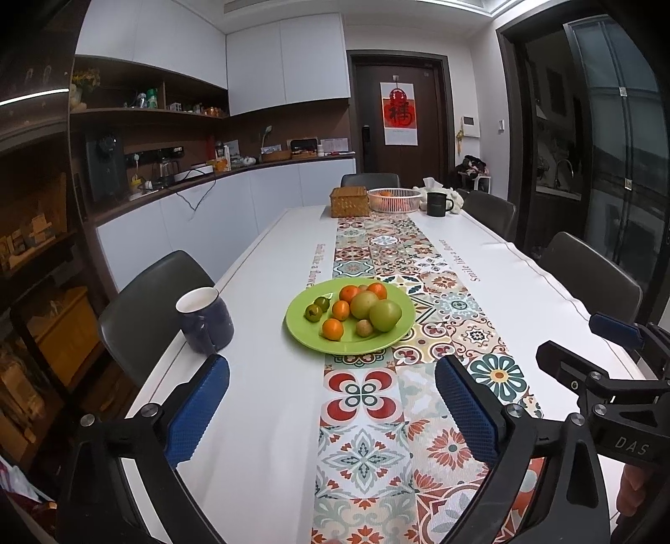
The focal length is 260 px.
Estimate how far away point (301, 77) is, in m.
1.523
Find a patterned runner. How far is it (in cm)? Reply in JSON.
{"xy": [377, 439], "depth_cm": 24.3}
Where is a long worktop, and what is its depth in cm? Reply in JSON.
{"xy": [268, 376], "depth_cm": 33.7}
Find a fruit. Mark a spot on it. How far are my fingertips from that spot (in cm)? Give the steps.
Where the fingertips would meet: pixel (331, 351), depth ≈ 13.1 cm
Fruit: pixel (354, 309), depth ≈ 41.2 cm
Forward = object depth - fingertip depth = 41.2 - 13.1 = 28.1 cm
Right of the fingertips ≈ 3.6 cm
Down from the fingertips ≈ 0.6 cm
Straight-line distance = √(forward² + right² + down²) = √(28.1² + 3.6² + 0.6²) = 28.3 cm
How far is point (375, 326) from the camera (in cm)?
37.6
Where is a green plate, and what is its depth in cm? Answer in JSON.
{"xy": [302, 330], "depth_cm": 40.0}
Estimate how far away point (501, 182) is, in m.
1.681
